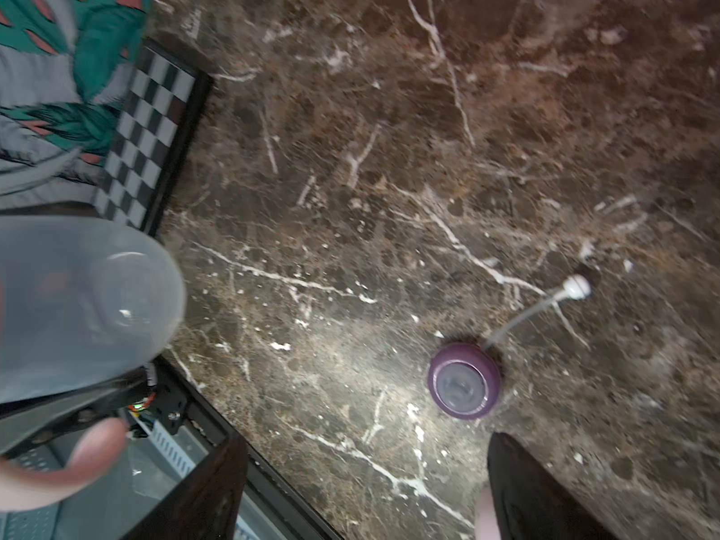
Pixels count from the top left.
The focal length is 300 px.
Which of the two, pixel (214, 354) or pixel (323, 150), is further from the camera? Pixel (214, 354)
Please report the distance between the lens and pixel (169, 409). 0.460 metres
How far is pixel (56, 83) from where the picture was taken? 0.493 metres
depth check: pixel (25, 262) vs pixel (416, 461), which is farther Pixel (416, 461)
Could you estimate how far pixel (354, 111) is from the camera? 0.349 metres
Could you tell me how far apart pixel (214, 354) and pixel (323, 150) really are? 0.306 metres
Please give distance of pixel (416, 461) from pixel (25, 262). 0.332 metres
